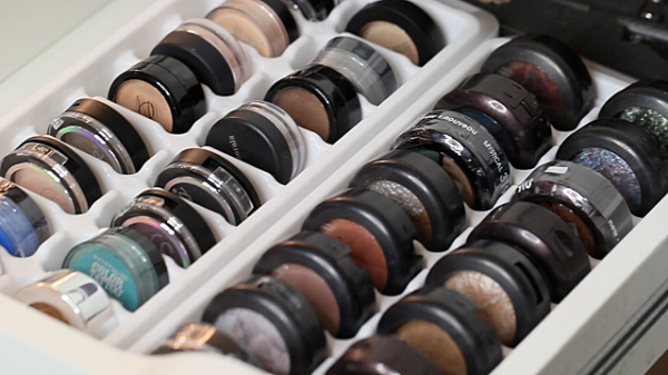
Operator: I need the length of the beige eyeshadow at 487,301. In millimetres, please.
Robot: 27
Operator: Along its longest axis, how long is the round eyeshadow compact at 497,286 in millimetres?
Robot: 36
Operator: Please tell me how long the glitter eyeshadow at 612,171 is. In millimetres, please.
Robot: 26
Operator: How do the beige eyeshadow at 487,301 and the shimmer eyeshadow pan at 547,76 compare, which is closer to the camera?
Robot: beige eyeshadow
